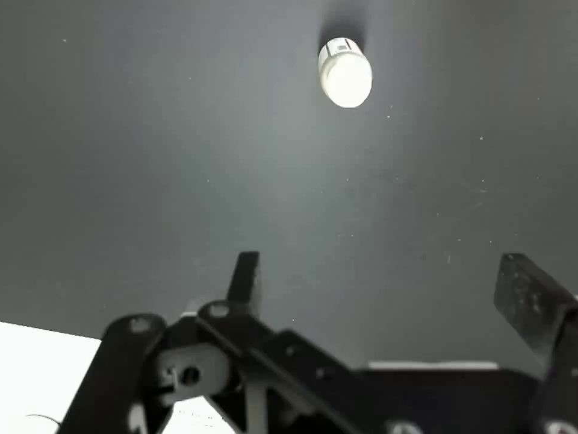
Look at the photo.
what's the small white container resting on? a dark grey surface
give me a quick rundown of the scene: A small white capped container stands by itself on a dark, speckled surface near the top of the view. Black gripper parts with two open fingers fill the bottom, with nothing held between them. A bright white area shows at the lower left.
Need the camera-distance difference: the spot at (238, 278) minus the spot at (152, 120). -40.3 centimeters
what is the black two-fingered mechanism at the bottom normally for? gripping and picking up objects
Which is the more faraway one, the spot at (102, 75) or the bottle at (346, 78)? the spot at (102, 75)
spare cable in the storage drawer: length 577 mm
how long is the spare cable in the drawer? The spare cable is 577 mm long.
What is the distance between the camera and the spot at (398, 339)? 73.0 centimeters
